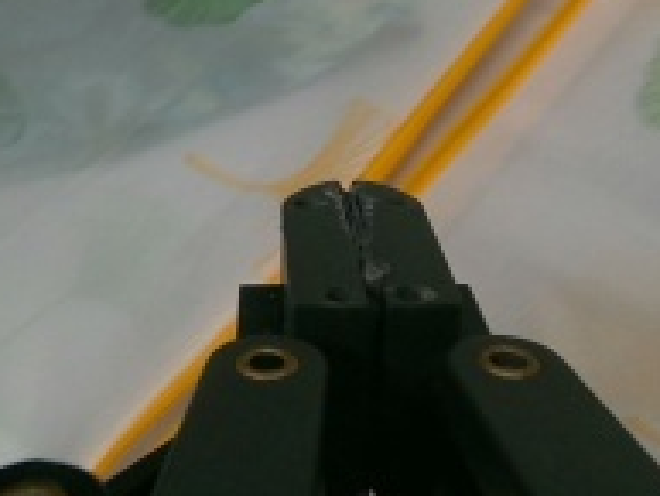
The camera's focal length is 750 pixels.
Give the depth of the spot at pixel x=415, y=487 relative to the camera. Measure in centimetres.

8.3 cm.

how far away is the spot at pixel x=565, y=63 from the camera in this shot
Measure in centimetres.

19.7 cm.

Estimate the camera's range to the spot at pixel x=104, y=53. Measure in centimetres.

23.7 cm.

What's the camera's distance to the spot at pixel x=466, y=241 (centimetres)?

17.5 cm.

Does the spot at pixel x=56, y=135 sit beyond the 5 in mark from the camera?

Yep.

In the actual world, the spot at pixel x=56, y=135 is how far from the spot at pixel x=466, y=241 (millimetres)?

132 mm.

